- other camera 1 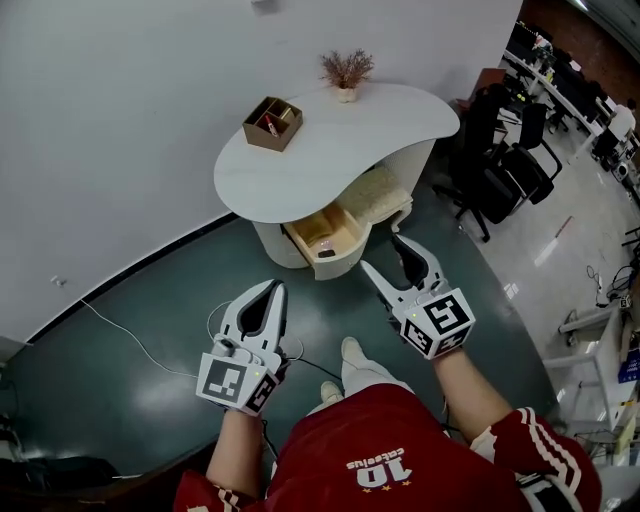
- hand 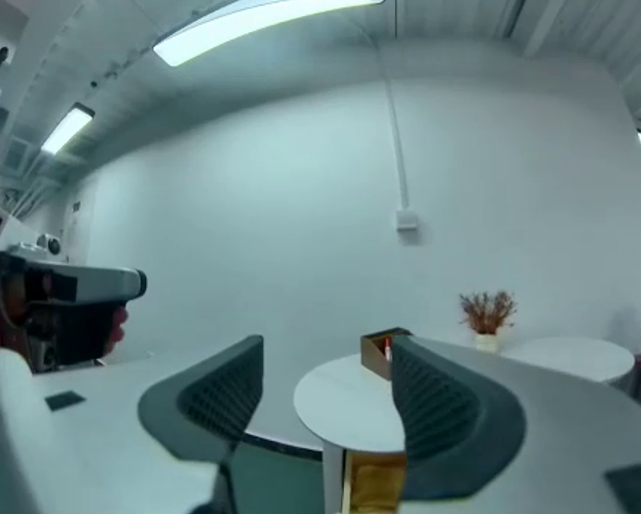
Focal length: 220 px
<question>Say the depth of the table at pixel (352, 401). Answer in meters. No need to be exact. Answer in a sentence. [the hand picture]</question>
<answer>It's 0.60 metres away.</answer>
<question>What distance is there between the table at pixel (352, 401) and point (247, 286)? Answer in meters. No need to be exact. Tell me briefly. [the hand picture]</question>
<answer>0.83 metres</answer>
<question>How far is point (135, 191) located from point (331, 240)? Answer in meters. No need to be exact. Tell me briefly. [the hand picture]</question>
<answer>Estimated: 1.83 metres.</answer>
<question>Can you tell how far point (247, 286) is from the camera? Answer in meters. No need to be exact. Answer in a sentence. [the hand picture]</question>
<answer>I'd estimate 1.21 metres.</answer>
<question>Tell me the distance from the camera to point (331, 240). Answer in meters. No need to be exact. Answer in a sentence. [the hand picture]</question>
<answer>That's 1.10 metres.</answer>
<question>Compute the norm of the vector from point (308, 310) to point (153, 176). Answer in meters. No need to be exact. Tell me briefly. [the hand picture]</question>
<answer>About 1.67 metres, straight-line.</answer>
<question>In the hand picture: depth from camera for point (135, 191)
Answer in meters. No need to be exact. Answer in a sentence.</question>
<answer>Point (135, 191) sits about 1.56 metres away.</answer>
